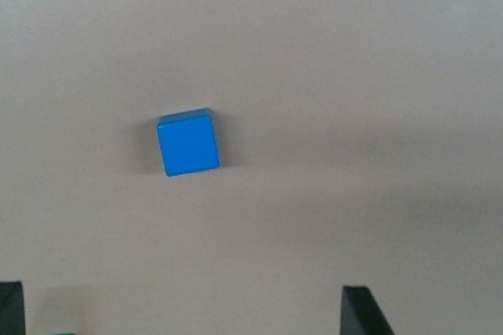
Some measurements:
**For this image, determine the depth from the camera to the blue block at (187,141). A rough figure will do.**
approx. 19 in

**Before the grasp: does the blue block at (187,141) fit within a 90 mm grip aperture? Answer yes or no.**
yes

